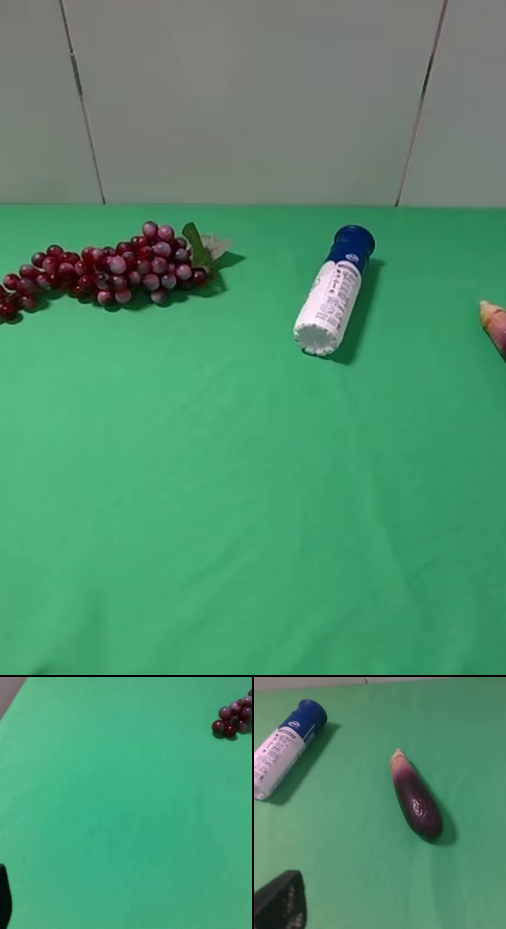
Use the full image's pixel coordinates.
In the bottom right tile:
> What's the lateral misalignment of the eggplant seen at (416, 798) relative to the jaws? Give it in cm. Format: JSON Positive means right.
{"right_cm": -0.6}
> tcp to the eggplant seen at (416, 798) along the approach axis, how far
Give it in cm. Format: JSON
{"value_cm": 27.0}
